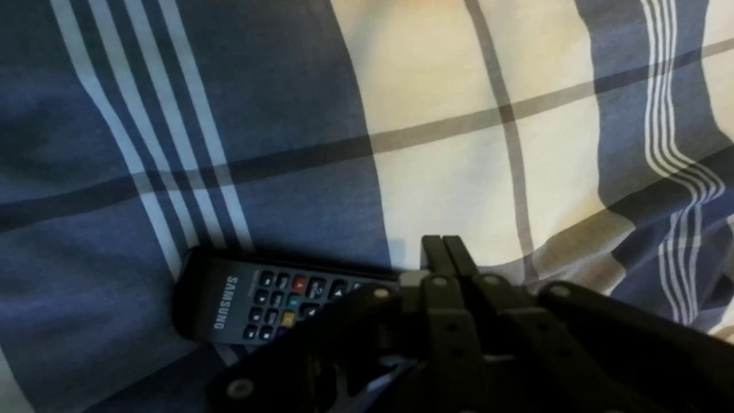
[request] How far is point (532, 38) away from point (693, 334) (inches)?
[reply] 7.0 inches
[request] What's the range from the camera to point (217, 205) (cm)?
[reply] 17.1 centimetres
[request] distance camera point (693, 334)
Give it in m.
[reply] 0.102 metres
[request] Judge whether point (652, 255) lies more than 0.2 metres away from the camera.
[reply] Yes
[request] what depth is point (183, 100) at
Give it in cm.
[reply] 15.7 centimetres
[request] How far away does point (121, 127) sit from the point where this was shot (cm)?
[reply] 15.3 centimetres
